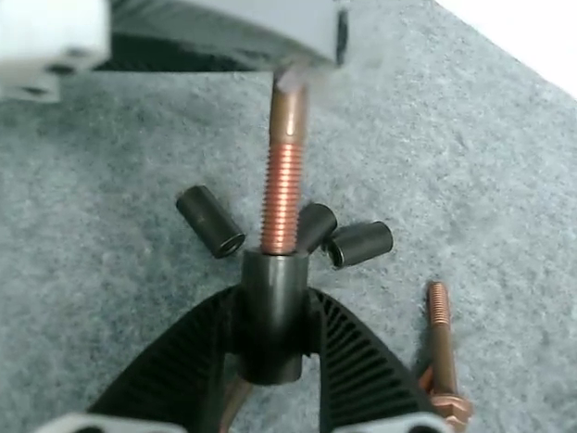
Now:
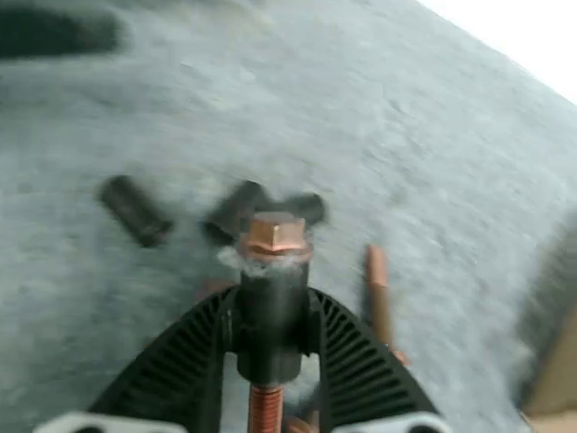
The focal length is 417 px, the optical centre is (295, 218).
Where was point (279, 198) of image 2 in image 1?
[347, 224]
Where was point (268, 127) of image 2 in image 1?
[337, 152]
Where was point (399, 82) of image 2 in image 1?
[468, 119]
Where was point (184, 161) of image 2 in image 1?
[257, 178]
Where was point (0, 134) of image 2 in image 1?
[92, 135]
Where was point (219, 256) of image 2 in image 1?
hidden
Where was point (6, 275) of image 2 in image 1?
[88, 270]
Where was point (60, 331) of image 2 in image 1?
[133, 331]
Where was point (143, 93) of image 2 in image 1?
[223, 108]
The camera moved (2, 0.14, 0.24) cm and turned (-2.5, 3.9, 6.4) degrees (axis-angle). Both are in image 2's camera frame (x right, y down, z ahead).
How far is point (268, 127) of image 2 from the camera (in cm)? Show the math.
Same point in image 1: (337, 152)
Lens distortion: small
With the camera's turn undone = (337, 152) rotated by (2.5, -3.9, -6.4) degrees = (300, 131)
Shift in x = 300 - 268 = 32 px
Pixels from centre = 300 - 295 = 5 px
Depth = (focal length * move right - pixels from centre * move ahead) / shift = (417 * 2 - 5 * 0.24) / 32 = (834 - 1.2) / 32 = 832.8 / 32 = 26.0 cm
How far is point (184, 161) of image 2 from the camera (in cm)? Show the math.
Same point in image 1: (257, 178)
Lens distortion: small
With the camera's turn undone = (257, 178) rotated by (2.5, -3.9, -6.4) degrees = (223, 165)
Shift in x = 223 - 184 = 39 px
Pixels from centre = 223 - 295 = -72 px
Depth = (focal length * move right - pixels from centre * move ahead) / shift = (417 * 2 - (-72) * 0.24) / 39 = (834 - (-17.28)) / 39 = 851.28 / 39 = 21.8 cm
